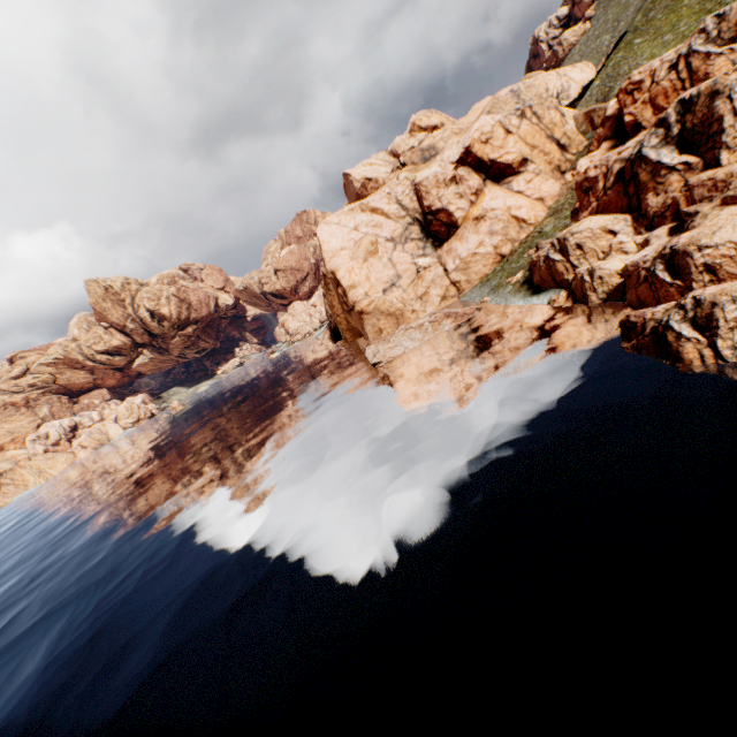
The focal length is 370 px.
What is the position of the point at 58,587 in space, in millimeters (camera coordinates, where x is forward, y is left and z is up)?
(25531, 21502, -15199)

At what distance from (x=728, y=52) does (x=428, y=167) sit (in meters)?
35.9

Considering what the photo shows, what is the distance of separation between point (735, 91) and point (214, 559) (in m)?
37.9

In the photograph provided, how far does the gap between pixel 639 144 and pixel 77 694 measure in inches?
1706

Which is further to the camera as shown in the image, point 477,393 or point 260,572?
point 477,393

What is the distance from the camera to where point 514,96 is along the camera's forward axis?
56.2 meters

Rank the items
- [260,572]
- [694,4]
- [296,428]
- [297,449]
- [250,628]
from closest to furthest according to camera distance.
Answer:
[250,628]
[260,572]
[297,449]
[296,428]
[694,4]

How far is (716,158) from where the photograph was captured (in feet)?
68.8

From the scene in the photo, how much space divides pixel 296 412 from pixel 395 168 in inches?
2047

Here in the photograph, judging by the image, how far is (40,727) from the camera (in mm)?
13797

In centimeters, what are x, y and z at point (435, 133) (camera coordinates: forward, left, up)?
(6894, -1260, 4406)

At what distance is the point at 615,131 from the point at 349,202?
151 ft

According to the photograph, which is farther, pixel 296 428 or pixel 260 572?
pixel 296 428

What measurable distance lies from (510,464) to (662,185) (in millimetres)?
22377

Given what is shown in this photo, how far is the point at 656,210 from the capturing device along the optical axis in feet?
78.6

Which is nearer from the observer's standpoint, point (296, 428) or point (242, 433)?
point (296, 428)

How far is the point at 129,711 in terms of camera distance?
12.4 m

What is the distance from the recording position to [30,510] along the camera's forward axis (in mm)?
64938

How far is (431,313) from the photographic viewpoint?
39.0 metres

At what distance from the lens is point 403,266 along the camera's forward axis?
58.3 m

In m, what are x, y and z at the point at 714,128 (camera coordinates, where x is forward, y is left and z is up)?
(21.14, -19.85, 13.77)

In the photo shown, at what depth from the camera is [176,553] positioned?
2155 centimetres

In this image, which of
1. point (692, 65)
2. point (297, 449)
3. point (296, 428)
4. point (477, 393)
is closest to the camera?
point (477, 393)
